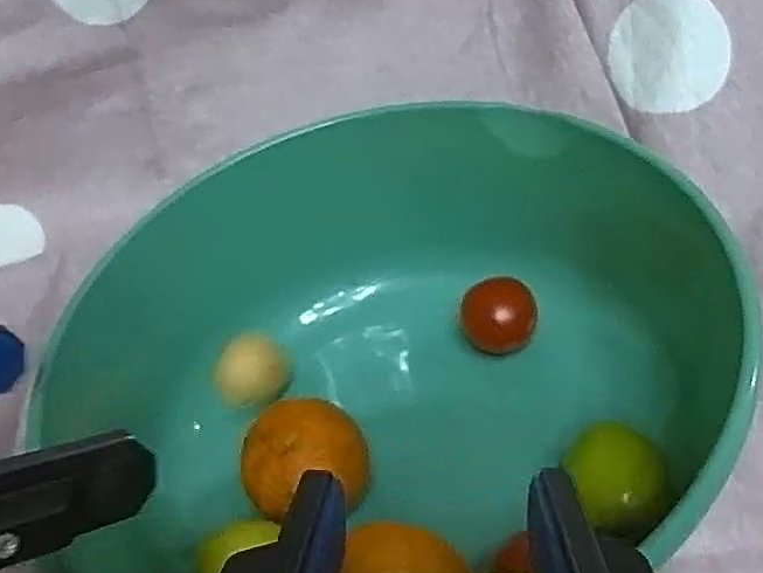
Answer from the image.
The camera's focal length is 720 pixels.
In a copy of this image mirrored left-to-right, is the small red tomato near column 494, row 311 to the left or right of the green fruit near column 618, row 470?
Right.

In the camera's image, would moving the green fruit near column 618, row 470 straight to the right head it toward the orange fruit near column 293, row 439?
No.

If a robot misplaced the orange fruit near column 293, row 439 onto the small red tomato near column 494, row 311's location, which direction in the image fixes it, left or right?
Left.

